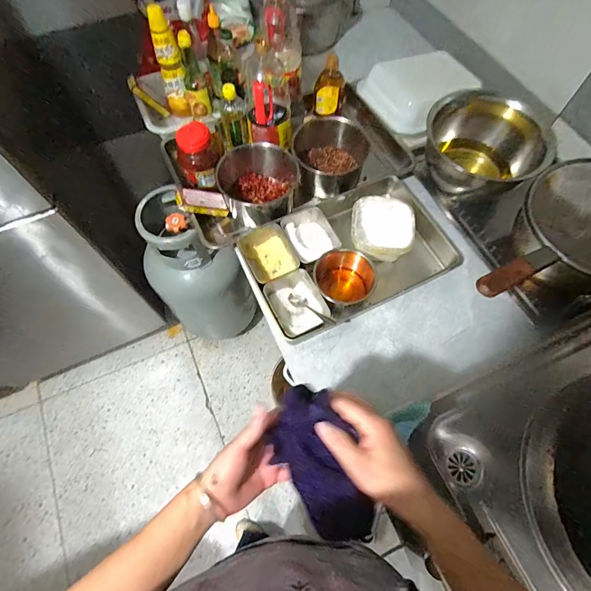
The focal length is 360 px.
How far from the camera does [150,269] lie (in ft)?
4.12

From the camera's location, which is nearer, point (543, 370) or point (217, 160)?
point (543, 370)

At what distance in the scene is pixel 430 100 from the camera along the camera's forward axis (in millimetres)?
1024

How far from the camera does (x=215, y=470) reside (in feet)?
1.33

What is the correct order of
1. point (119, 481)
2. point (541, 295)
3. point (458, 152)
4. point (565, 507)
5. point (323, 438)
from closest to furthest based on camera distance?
point (323, 438) → point (565, 507) → point (541, 295) → point (458, 152) → point (119, 481)

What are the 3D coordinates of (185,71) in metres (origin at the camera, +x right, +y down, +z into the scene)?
(-0.324, -0.662, 1.065)

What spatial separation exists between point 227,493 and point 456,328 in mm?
615

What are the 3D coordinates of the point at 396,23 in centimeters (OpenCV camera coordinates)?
(41.9, -112.4, 148.7)

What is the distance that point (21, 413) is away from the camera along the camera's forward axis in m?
1.52

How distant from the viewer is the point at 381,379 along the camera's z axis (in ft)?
2.41

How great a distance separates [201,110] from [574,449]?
113.2 centimetres

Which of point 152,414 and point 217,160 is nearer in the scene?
point 217,160

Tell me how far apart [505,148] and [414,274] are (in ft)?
1.40

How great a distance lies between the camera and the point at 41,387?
1.53m

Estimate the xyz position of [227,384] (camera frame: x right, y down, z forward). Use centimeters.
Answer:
(-28.5, 37.4, 150.2)

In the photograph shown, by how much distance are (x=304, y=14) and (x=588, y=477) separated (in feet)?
5.16

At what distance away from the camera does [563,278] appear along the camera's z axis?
784 mm

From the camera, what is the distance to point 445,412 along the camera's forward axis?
671 millimetres

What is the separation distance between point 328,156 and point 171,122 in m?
0.52

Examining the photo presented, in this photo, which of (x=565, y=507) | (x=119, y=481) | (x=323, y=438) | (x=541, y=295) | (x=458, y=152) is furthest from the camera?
(x=119, y=481)

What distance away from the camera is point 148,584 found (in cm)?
36.2

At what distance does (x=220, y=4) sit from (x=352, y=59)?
0.57 m

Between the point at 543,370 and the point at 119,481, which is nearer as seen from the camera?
the point at 543,370
